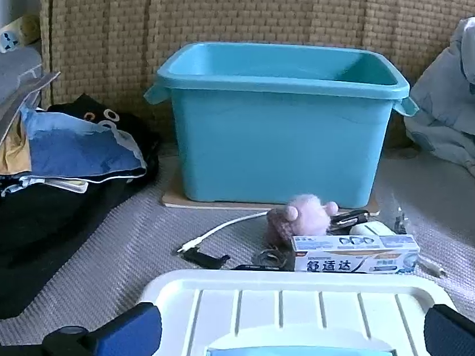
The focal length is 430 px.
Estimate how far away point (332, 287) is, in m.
0.35
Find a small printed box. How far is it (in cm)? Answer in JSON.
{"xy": [347, 253], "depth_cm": 38.4}
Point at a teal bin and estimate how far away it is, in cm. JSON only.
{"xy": [270, 122], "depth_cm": 42.9}
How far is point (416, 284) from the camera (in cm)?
35.5
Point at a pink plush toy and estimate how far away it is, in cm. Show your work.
Location: (305, 217)
Endpoints: (294, 198), (306, 235)
Size in pixels = √((306 - 294)² + (235 - 198)²) = 39 px
True size ≈ 3.8 cm
Distance from the camera = focal length · true size / size in pixels = 430 · 3.8 / 39 = 41.9 cm
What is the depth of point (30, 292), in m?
0.32
